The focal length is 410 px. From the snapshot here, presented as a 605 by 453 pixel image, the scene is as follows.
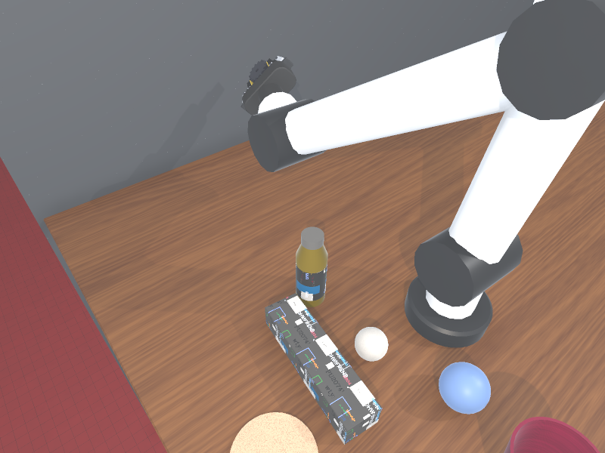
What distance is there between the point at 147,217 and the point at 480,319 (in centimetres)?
56.9

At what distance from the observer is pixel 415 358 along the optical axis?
21.20 inches

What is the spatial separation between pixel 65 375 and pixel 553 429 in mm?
1611

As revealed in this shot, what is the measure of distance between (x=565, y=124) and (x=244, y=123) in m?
0.69

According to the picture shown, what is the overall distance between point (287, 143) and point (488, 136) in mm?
614

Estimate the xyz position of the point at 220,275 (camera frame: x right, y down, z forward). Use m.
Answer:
(-0.128, 0.077, 0.640)

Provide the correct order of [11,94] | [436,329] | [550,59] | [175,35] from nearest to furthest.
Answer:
1. [550,59]
2. [436,329]
3. [11,94]
4. [175,35]

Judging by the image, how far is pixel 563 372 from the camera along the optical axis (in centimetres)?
52.6

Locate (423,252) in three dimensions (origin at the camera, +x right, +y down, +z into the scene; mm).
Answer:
(149, 32, 503)

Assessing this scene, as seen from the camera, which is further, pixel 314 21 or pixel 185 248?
pixel 314 21

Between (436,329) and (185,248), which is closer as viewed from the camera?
(436,329)

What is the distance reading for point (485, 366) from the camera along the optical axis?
1.742 ft

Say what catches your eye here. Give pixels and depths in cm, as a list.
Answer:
- box [323,368]: 48.4 cm
- ball [464,387]: 45.5 cm
- bottle [311,267]: 54.0 cm

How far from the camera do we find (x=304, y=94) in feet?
3.21

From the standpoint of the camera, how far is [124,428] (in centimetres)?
136.9

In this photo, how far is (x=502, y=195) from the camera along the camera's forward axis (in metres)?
0.40

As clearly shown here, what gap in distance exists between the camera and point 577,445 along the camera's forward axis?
38.5cm

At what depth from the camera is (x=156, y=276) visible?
2.092 feet
